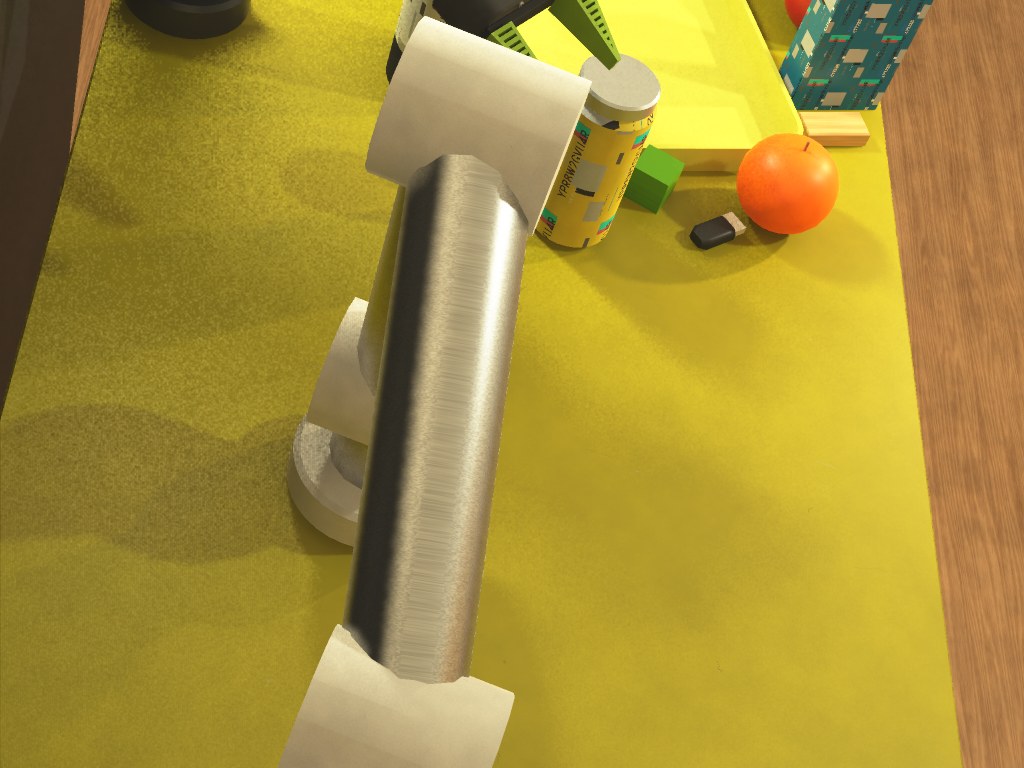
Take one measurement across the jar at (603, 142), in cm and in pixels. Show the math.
Physical size ≈ 15.8 cm
Endpoints: (575, 247), (627, 55)
Size in pixels = √((627 - 575)² + (247 - 55)²) = 199 px
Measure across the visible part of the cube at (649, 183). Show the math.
Physical size ≈ 4.6 cm
Endpoints: (638, 204), (667, 154)
Size in pixels = √((667 - 638)² + (204 - 154)²) = 58 px
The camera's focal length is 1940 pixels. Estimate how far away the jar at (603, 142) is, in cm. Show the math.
Depth = focal length · physical size / size in pixels = 1940 · 15.8 / 199 = 154.0 cm
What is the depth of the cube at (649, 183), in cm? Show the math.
Depth = focal length · physical size / size in pixels = 1940 · 4.6 / 58 = 153.9 cm
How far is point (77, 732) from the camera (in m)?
1.158
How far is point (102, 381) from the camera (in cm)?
132.4
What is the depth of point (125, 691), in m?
1.183
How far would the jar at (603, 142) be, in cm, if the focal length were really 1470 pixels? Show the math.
Depth = focal length · physical size / size in pixels = 1470 · 15.8 / 199 = 116.7 cm
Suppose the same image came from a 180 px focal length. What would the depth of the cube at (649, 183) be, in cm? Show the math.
Depth = focal length · physical size / size in pixels = 180 · 4.6 / 58 = 14.3 cm
